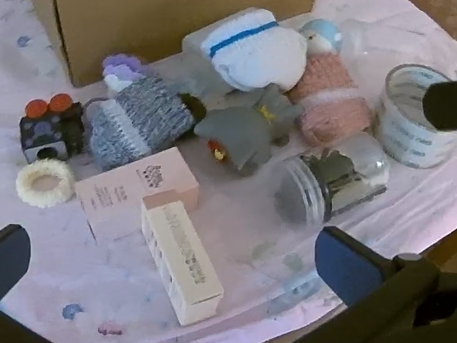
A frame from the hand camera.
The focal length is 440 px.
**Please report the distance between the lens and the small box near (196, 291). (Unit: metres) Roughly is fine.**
Its depth is about 0.24 m.

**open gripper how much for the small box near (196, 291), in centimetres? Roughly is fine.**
Best guess: 3 cm.

